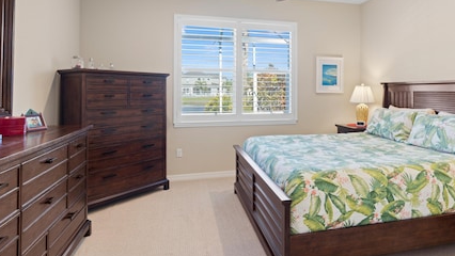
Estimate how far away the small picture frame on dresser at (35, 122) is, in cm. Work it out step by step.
Endpoints: (25, 125), (47, 125)
Physical span: about 17.5 cm
Apparent span = 47 - 25 = 22 px
Focal length: about 320 px
Depth = focal length * physical span / apparent span = 320 * 17.5 / 22 = 254.5 cm
